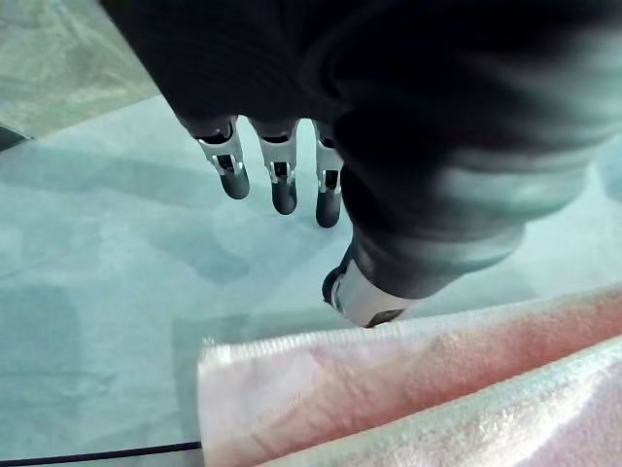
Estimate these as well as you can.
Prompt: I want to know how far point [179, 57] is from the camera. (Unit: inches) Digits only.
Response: 2.7

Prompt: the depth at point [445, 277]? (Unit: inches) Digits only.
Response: 3.1

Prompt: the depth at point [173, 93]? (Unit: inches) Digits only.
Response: 3.2

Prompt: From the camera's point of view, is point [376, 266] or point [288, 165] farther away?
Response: point [288, 165]

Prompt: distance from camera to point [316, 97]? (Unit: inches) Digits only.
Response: 2.6

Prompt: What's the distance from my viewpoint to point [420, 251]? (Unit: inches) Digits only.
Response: 2.8

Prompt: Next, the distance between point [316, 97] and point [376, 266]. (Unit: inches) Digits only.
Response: 1.9

